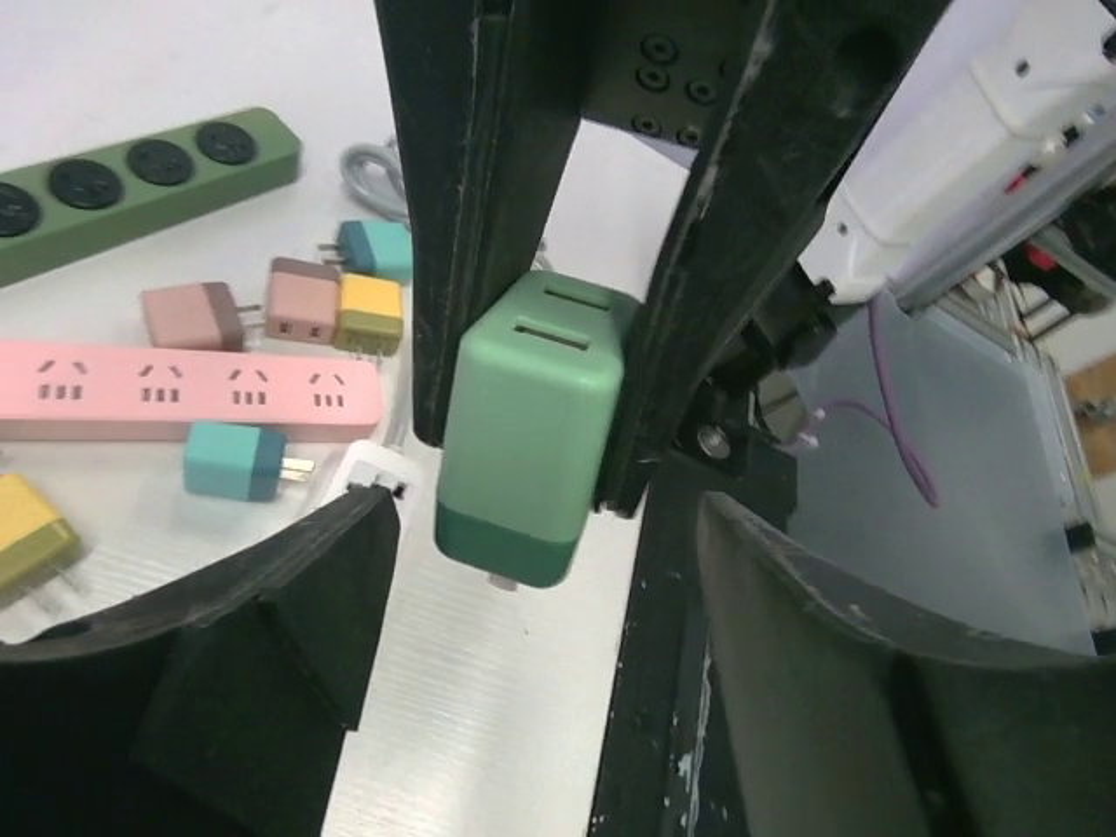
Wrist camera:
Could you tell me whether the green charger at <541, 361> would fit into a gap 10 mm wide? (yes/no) no
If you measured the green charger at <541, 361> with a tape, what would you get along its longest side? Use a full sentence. Judging from the image, the green charger at <541, 361> is about 54 mm long.
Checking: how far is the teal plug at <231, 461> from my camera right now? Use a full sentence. From the look of it, the teal plug at <231, 461> is 337 mm from the camera.
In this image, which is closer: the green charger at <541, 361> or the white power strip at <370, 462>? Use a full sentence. When the green charger at <541, 361> and the white power strip at <370, 462> are compared by distance to the camera, the closer is the green charger.
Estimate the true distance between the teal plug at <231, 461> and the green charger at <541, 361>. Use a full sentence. The real-world distance between the teal plug at <231, 461> and the green charger at <541, 361> is approximately 290 mm.
